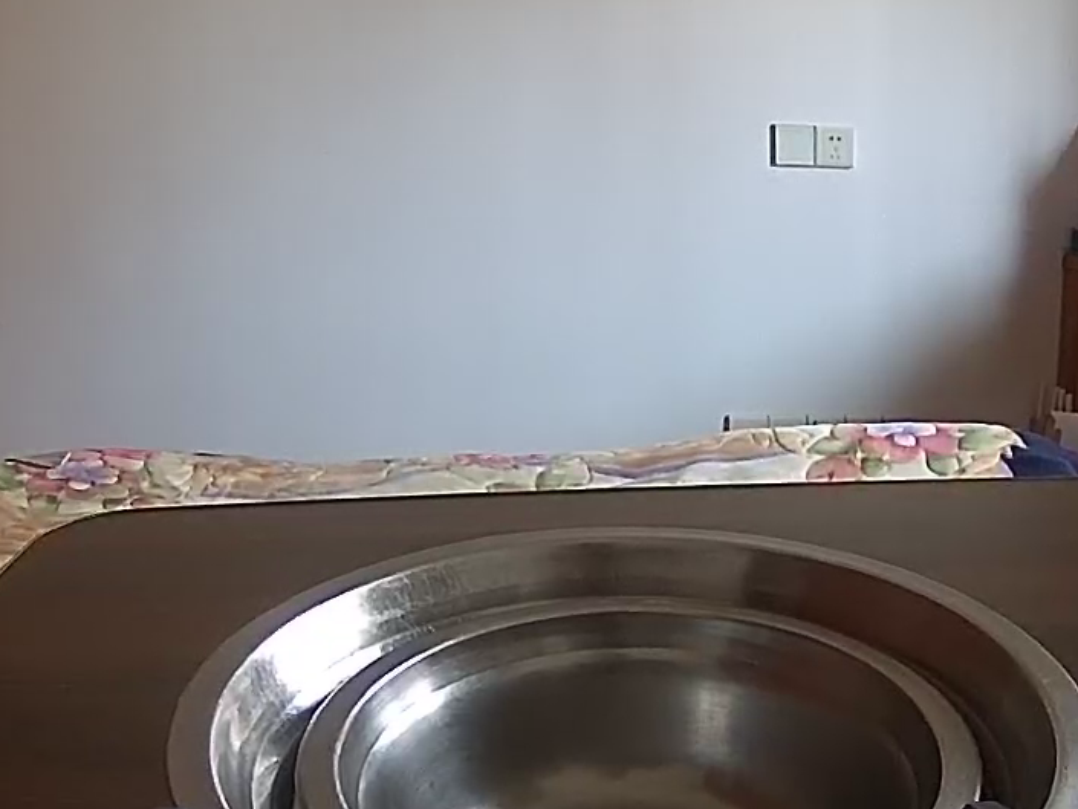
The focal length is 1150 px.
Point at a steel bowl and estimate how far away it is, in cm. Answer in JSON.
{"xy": [603, 782], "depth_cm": 25.0}
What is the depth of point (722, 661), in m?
0.251
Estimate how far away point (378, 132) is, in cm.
204.4
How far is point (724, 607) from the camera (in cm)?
25.8
